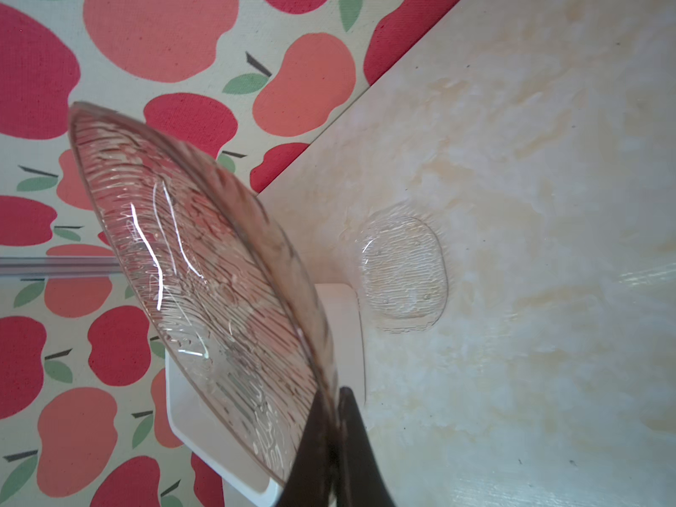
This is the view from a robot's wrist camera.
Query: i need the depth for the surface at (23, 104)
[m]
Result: Approx. 0.347 meters
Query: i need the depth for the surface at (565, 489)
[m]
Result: Approx. 0.281 meters
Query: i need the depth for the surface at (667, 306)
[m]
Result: Approx. 0.236 meters
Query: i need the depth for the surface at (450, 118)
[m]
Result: Approx. 0.353 meters
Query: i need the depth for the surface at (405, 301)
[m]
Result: Approx. 0.393 meters
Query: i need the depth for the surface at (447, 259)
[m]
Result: Approx. 0.355 meters
